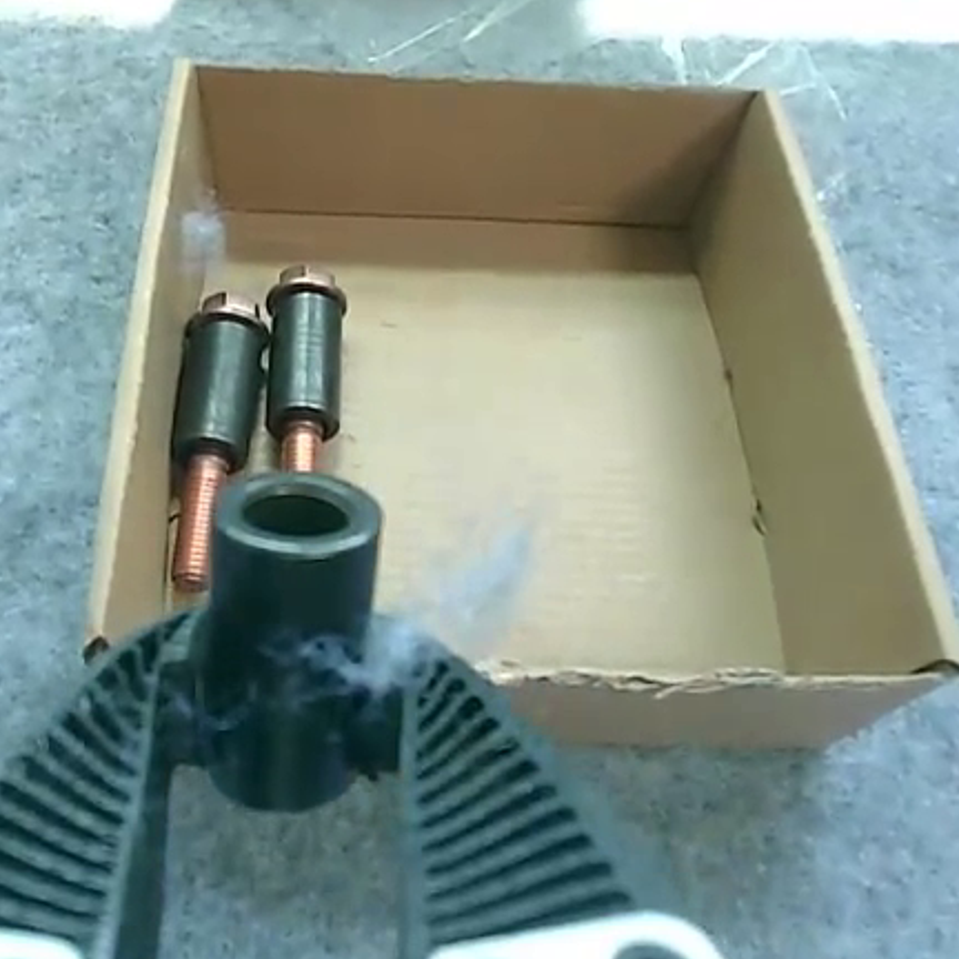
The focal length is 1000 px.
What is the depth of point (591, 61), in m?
0.334
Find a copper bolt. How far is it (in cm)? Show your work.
Pixel: (185, 567)
Edges: (184, 591), (209, 454)
Span in the image = sqrt((209 - 184)**2 + (591 - 454)**2) = 139 px
Actual span ~ 3.2 cm
Depth = focal length * actual span / span in the image = 1000 * 3.2 / 139 = 23.0 cm
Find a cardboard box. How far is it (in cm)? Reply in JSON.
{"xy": [609, 351], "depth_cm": 26.7}
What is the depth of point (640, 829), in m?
0.205
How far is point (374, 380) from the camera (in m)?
0.259
